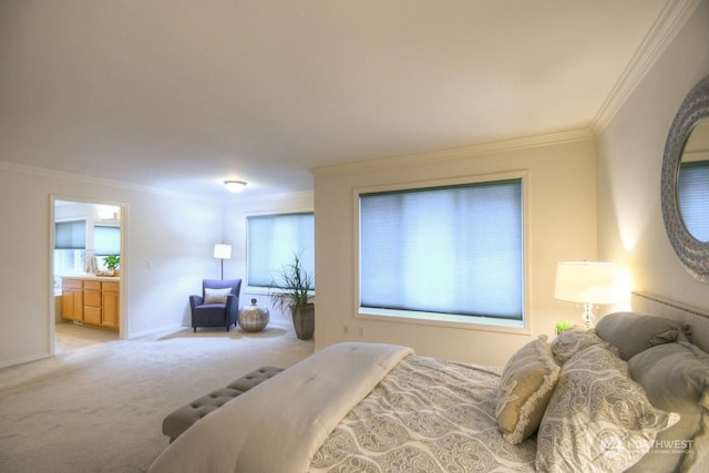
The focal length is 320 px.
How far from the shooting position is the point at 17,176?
400 cm

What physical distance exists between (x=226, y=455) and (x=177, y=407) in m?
2.10

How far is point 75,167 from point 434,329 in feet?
16.2

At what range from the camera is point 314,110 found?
8.38 ft

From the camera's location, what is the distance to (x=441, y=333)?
11.8 ft

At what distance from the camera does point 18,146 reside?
131 inches

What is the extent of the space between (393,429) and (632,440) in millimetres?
801

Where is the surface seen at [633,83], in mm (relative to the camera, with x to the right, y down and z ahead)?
(1774, -973, 2053)

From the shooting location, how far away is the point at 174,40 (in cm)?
171

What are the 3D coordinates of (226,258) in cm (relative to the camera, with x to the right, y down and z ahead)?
(-259, 45, 652)

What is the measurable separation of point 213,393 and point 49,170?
4.15 meters

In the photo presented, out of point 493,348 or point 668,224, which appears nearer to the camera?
point 668,224

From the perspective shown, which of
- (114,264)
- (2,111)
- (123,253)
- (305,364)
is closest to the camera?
(305,364)

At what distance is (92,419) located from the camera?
264 centimetres

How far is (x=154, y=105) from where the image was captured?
8.00 feet

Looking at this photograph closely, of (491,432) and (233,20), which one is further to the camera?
(233,20)

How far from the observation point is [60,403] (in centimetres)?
291

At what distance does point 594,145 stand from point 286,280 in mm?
4687

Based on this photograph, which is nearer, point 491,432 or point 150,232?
point 491,432

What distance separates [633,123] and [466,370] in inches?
76.8

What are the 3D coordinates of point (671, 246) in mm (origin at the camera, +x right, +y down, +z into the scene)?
(1575, 49, 1600)

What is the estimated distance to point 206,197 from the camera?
6.34m

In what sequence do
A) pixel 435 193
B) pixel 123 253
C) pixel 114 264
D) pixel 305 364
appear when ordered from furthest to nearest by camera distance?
pixel 114 264 → pixel 123 253 → pixel 435 193 → pixel 305 364
